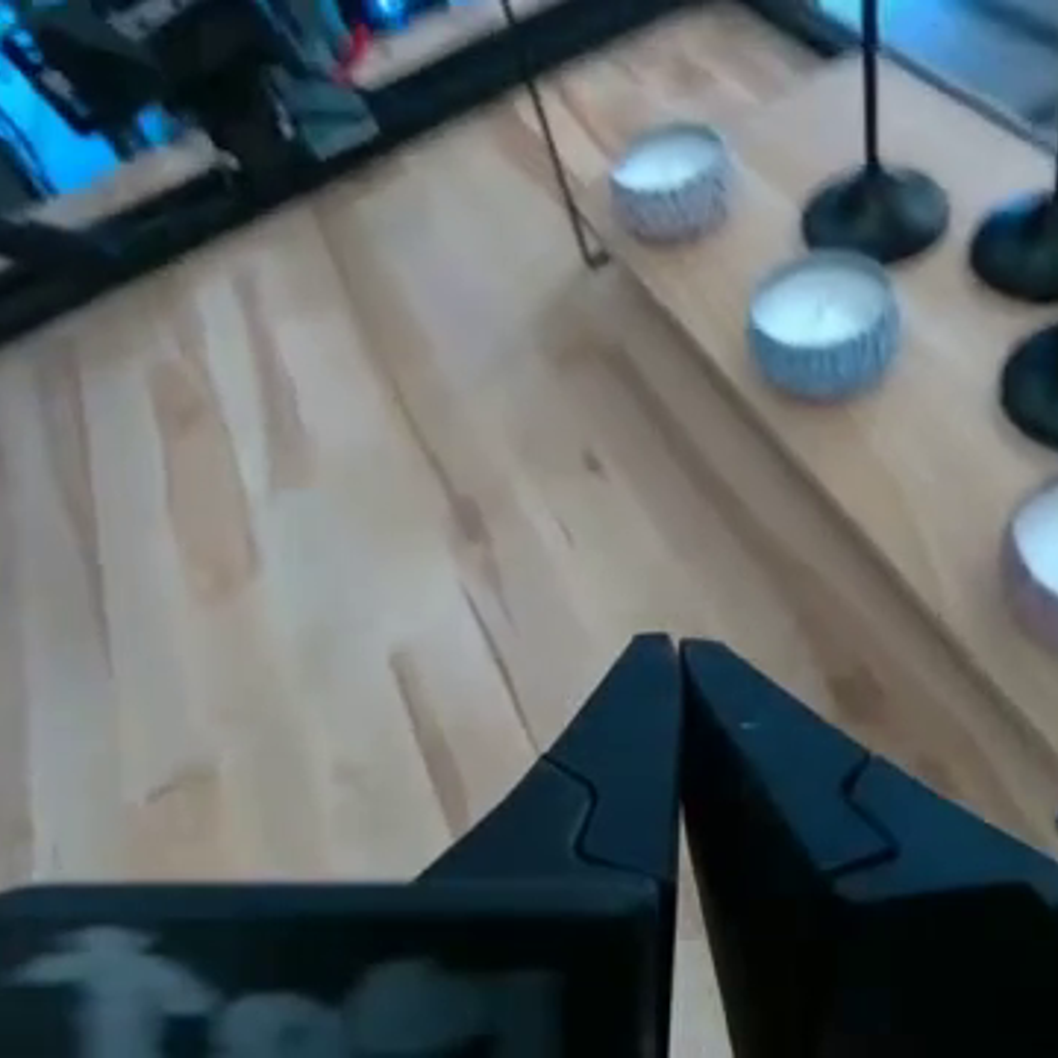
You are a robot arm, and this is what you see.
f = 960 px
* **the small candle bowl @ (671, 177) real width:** 56 mm
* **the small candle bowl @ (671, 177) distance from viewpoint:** 468 mm
